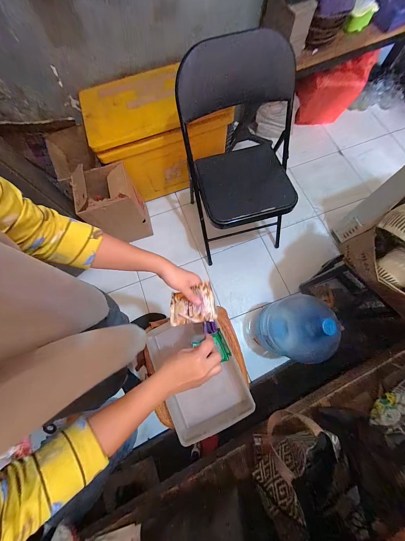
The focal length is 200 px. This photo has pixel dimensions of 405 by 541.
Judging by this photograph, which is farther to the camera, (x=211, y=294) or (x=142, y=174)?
(x=142, y=174)

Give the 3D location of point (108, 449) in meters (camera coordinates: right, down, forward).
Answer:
(-0.137, 0.259, 0.291)

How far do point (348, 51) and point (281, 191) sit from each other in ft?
2.730

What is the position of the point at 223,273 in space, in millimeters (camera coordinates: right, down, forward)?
(128, 16, 1233)

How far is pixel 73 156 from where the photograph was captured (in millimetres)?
1185

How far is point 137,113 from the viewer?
1.007 metres

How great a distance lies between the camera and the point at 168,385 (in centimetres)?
34.2

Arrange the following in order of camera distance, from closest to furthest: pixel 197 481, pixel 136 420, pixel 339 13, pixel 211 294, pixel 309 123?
1. pixel 136 420
2. pixel 211 294
3. pixel 197 481
4. pixel 339 13
5. pixel 309 123

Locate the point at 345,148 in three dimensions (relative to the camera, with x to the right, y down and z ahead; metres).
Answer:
(0.956, -0.811, 1.346)

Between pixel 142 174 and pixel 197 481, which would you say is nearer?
pixel 197 481

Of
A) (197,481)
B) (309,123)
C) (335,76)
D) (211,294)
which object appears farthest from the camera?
(309,123)

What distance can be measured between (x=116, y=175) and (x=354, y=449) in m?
1.439

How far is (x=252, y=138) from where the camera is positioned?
1.466m

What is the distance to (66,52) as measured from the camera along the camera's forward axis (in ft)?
2.934

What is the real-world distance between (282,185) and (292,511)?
102.7 centimetres

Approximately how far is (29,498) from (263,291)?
3.687ft

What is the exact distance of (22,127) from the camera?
1.029 m

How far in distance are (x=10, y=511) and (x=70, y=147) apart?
56.71 inches

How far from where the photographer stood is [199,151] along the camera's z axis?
1.154m

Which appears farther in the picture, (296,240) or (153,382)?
(296,240)

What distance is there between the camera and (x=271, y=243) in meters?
1.250

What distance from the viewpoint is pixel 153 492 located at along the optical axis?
58.9cm

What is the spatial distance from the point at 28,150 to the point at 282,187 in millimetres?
1365
